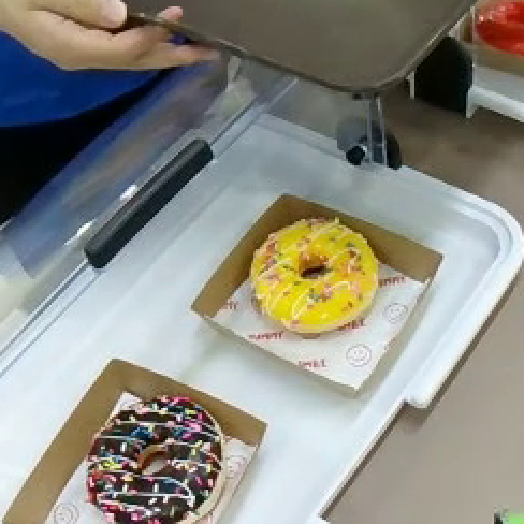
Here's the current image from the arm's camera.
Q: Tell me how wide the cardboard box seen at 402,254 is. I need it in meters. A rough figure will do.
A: 0.14 meters.
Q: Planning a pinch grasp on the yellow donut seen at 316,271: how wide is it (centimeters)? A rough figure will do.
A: 9 centimeters.
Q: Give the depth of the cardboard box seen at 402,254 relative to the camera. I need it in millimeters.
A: 574 millimeters.
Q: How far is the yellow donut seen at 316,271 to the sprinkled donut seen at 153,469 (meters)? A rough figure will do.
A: 0.19 meters.
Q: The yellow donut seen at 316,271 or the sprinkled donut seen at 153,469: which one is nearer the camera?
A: The sprinkled donut.
